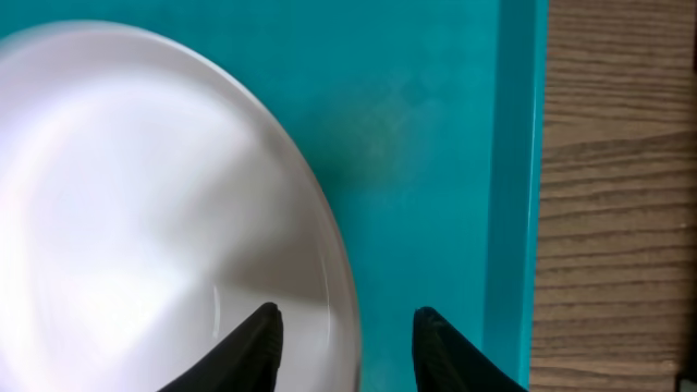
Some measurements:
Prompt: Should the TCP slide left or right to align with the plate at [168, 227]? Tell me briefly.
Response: Should be left.

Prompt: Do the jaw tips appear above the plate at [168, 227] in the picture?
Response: No.

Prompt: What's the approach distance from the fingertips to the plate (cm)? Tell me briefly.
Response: 6.3 centimeters forward.

